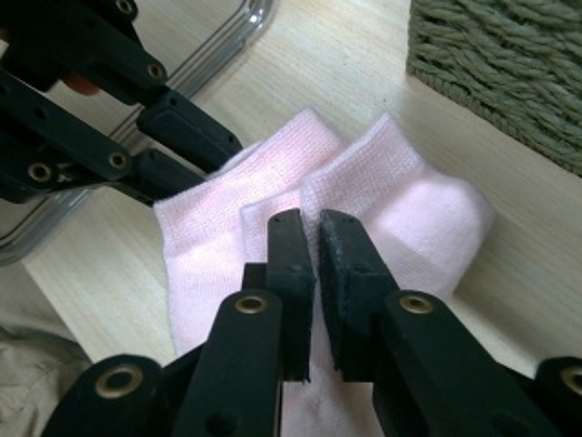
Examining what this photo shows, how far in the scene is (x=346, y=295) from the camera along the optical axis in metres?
0.074

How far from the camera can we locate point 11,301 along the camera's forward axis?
21.8cm

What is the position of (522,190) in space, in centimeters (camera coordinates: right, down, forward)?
(8.3, -1.0, 14.5)

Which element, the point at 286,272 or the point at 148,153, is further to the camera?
the point at 148,153

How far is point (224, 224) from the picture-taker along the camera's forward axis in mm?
115

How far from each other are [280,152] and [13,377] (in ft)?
0.637

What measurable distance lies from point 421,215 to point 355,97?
7.7 centimetres

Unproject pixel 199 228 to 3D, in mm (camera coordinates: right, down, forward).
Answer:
(-27, 3, 114)

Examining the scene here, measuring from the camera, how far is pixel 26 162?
9.8cm

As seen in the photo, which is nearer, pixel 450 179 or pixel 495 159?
pixel 450 179

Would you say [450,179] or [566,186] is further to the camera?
[566,186]

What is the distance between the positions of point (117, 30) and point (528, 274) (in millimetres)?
158

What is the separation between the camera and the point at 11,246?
0.175 meters

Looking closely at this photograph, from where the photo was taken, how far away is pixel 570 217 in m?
0.139

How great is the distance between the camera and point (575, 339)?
13.0 cm

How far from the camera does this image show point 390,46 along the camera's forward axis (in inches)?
6.70

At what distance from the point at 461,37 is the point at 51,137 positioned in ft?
0.406

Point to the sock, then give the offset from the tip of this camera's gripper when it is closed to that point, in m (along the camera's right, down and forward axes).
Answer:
(210, 226), offset (-0.028, -0.004, 0.002)
